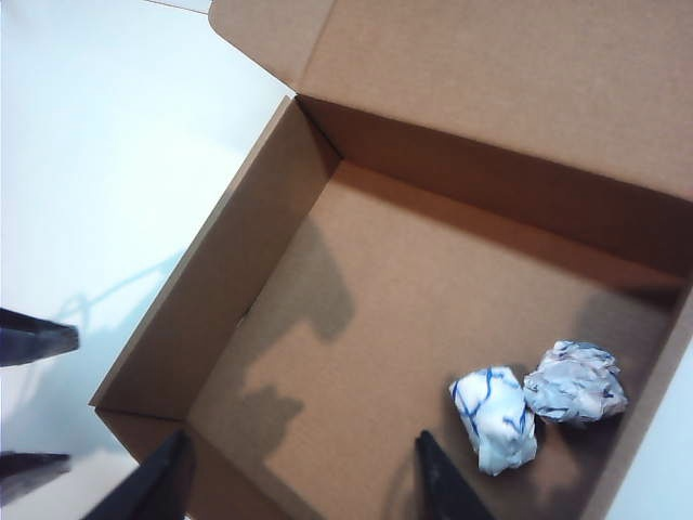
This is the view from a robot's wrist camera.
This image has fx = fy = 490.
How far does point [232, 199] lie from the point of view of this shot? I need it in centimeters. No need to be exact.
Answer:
Point [232, 199] sits about 26 cm away.
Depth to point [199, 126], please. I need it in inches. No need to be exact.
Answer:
15 in.
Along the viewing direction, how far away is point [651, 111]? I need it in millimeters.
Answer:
That's 174 mm.
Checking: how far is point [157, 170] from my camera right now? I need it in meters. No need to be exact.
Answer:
It's 0.39 m away.
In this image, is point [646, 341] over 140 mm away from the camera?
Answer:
Yep.
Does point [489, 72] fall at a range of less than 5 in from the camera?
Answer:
Nope.
